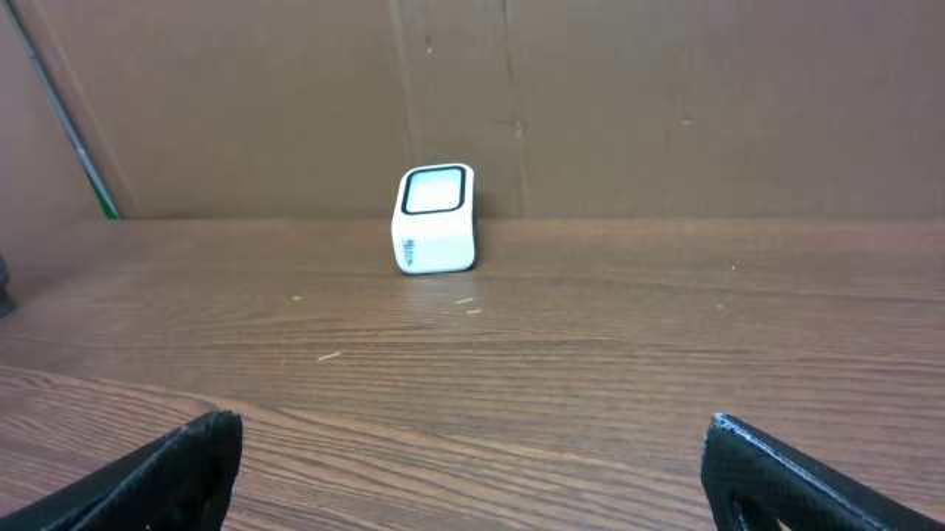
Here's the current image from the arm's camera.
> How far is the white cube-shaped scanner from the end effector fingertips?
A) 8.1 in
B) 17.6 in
B)
